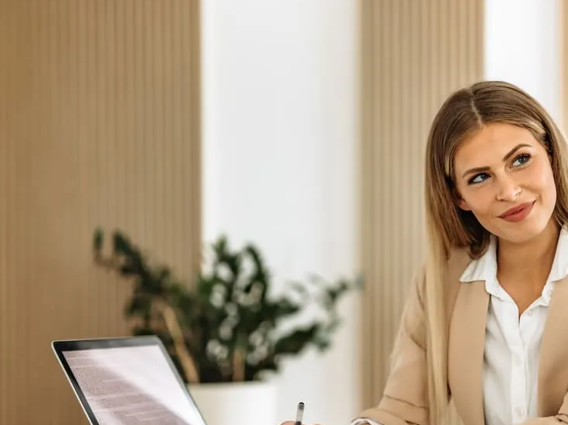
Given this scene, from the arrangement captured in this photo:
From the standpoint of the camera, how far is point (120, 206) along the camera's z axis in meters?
5.22

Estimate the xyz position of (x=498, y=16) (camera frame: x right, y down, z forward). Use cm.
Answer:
(111, -101, 518)

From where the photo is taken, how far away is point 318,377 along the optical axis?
5.15 m

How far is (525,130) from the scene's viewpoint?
6.26 ft

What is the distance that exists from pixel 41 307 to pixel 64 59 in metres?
1.29

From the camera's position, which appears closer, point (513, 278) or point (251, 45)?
point (513, 278)

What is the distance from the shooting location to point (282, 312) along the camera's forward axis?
15.2 feet

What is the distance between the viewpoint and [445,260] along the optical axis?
2073 millimetres

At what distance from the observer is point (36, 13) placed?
17.4ft

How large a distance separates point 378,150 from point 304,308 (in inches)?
35.0

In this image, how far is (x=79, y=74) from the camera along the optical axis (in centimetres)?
527

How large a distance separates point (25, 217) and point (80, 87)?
0.73 metres

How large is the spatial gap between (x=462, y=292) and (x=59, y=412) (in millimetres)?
3661

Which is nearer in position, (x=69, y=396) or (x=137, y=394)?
(x=137, y=394)

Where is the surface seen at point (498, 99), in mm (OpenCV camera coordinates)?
(414, -218, 1936)

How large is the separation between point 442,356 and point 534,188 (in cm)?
37

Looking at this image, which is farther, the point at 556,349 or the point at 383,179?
the point at 383,179

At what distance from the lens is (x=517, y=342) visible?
191 cm

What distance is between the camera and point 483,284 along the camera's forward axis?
6.48 ft

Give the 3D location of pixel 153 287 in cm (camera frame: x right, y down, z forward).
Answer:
(-63, 36, 484)

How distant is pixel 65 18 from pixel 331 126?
1.49 metres
